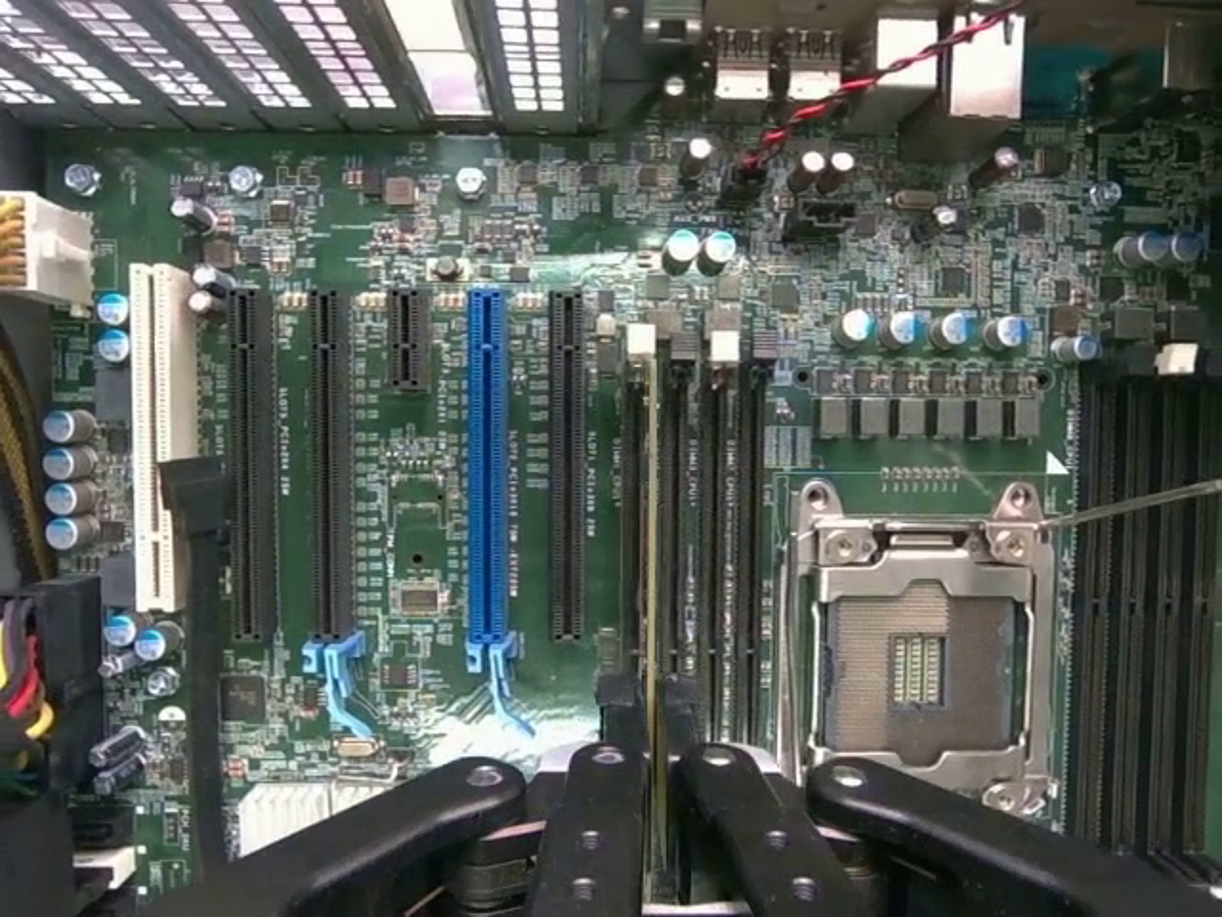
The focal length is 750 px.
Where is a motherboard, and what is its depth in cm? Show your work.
Pixel: (558, 411)
Edges: (89, 514), (1076, 500)
Size in pixels = √((1076 − 89)² + (514 − 500)²) = 987 px
Physical size ≈ 26.7 cm
Depth = focal length × physical size / size in pixels = 750 × 26.7 / 987 = 20.3 cm
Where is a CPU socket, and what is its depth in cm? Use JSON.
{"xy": [923, 616], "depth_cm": 20.3}
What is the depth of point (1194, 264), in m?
0.20
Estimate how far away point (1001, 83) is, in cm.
17.2
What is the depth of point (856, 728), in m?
0.20
